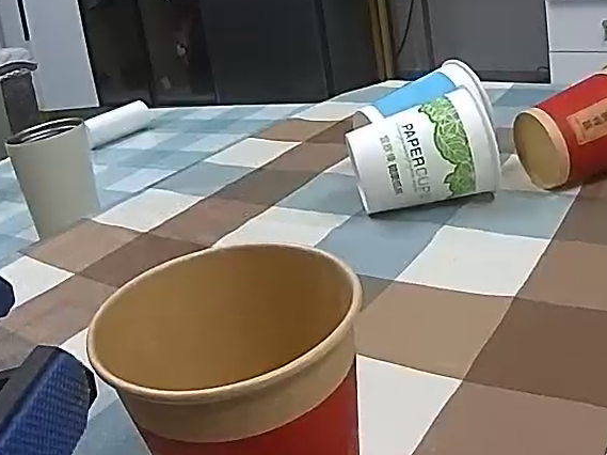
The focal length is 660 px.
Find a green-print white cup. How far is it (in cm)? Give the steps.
Position in the image: (435, 148)
Endpoints: (355, 172), (494, 134)
Span in the image = √((494 − 355)² + (172 − 134)²) = 144 px
Real span ≈ 9.2 cm
Distance = focal length × real span ÷ span in the image = 660 × 9.2 ÷ 144 = 42.2 cm
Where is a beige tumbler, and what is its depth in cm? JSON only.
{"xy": [50, 154], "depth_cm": 63.6}
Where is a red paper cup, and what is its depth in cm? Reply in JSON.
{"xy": [228, 351], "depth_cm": 21.1}
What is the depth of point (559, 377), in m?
0.26
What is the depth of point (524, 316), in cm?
30.3
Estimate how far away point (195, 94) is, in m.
3.25
